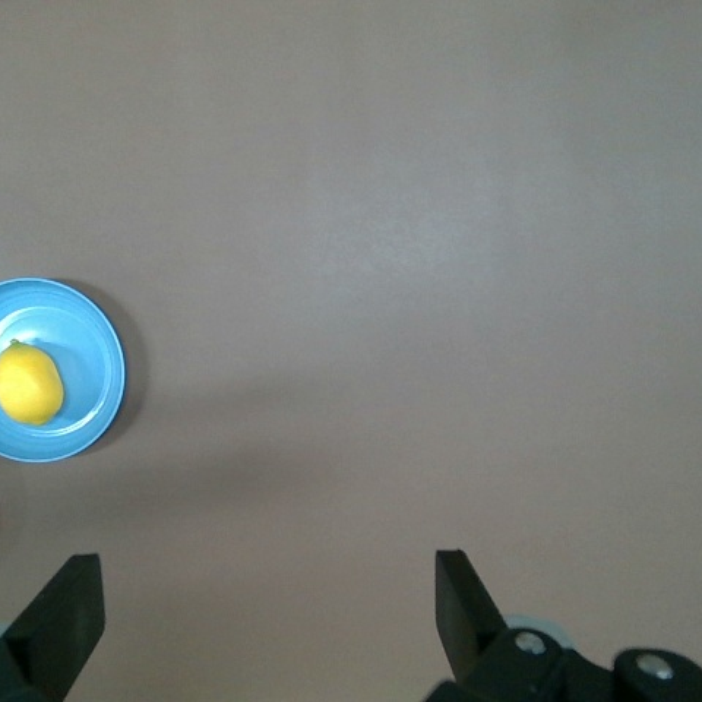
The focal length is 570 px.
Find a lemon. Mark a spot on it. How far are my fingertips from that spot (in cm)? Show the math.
Where the fingertips would meet: pixel (270, 559), depth ~ 16.4 cm
Lemon: pixel (27, 379), depth ~ 56.4 cm
Ahead = object depth - fingertip depth = 56.4 - 16.4 = 40.0 cm
Right of the fingertips ~ -27.0 cm
Down from the fingertips ~ -3.4 cm
Straight-line distance = sqrt(ahead**2 + right**2 + down**2) = sqrt(40.0**2 + (-27.0)**2 + (-3.4)**2) = 48.4 cm
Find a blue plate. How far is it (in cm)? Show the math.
Position in the image: (43, 313)
Opposite edges: (32, 278), (32, 461)
Size in the image = 461 - 278 = 183 px
Actual size ~ 19.7 cm
Distance = focal length * actual size / size in the image = 570 * 19.7 / 183 = 61.4 cm
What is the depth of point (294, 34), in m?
0.593
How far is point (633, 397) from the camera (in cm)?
62.1
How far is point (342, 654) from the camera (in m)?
0.649
